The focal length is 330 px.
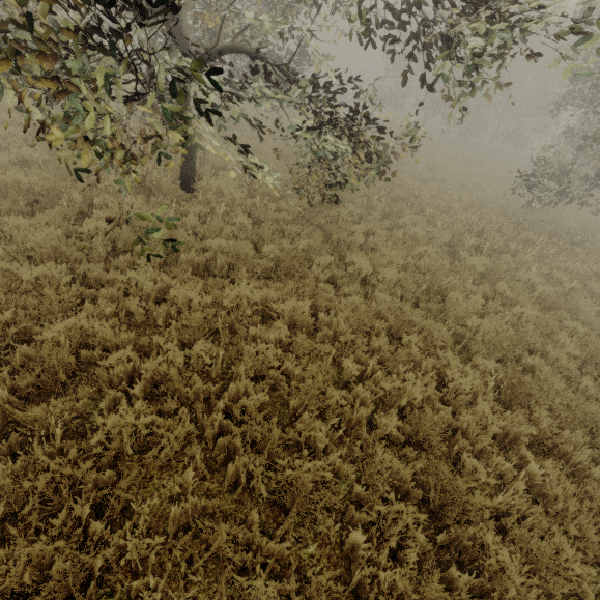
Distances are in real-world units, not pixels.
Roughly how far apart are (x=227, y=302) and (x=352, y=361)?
2.15 meters

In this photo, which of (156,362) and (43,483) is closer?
(43,483)

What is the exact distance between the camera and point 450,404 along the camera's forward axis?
5222 mm

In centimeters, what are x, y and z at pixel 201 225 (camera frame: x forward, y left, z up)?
(763, 227, 173)

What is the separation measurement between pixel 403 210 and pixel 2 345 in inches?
407

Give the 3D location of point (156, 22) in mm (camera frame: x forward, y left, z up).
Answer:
(2454, 1083, 2109)

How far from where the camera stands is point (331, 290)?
6.51 meters

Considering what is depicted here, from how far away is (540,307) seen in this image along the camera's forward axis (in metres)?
8.06

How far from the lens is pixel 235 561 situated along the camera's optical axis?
2.98 m

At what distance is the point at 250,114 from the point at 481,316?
17.4 meters

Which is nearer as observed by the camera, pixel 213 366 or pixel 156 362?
pixel 156 362

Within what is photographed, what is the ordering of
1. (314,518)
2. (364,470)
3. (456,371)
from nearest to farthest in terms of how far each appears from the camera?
(314,518) → (364,470) → (456,371)

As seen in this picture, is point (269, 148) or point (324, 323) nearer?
point (324, 323)

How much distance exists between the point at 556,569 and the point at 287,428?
2.87 metres

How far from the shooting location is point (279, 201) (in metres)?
9.58

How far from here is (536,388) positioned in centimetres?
545

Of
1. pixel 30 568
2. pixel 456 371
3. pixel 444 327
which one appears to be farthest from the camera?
pixel 444 327

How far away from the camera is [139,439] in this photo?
3.63 m

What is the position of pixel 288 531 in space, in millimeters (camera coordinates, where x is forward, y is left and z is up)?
(3396, 111, -2304)

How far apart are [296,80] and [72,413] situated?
5.80 metres

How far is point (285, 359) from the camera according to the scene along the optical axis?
5078mm

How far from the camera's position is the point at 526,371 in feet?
20.4
